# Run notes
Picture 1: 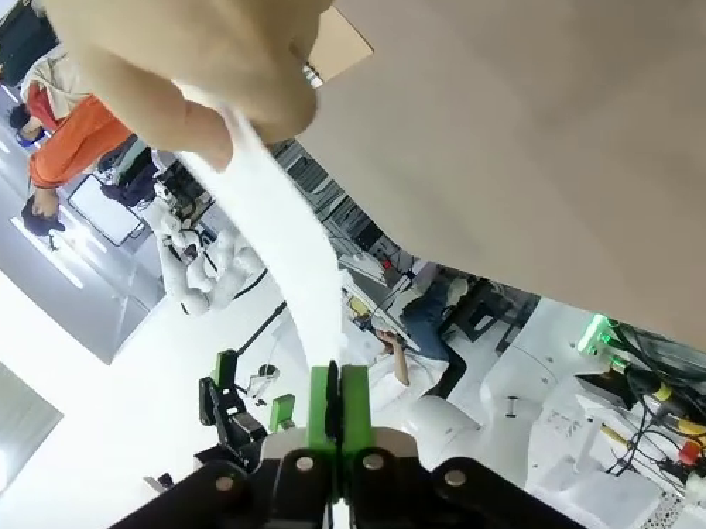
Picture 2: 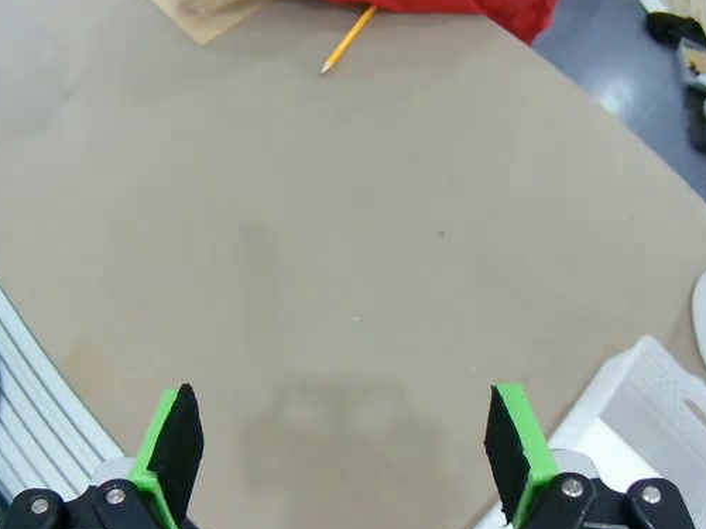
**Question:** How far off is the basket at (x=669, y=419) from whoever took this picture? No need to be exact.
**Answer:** Roughly 41 centimetres

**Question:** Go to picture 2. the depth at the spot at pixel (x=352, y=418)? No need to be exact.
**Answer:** Roughly 42 centimetres

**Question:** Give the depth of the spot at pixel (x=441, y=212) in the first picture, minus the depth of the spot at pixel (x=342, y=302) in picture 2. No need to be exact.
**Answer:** 16 centimetres

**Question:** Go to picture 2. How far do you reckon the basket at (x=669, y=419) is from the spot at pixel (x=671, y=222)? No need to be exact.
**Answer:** Roughly 21 centimetres

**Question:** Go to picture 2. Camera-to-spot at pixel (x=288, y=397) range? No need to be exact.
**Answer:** Roughly 43 centimetres

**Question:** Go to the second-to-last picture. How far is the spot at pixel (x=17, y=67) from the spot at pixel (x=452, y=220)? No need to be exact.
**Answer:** Roughly 435 centimetres

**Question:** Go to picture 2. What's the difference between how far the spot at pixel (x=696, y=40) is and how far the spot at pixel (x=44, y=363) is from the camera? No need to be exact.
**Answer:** Roughly 110 centimetres

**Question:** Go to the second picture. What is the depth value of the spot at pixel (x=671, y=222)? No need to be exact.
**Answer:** Roughly 48 centimetres

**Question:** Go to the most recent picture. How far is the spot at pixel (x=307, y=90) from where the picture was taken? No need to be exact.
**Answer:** Roughly 51 centimetres

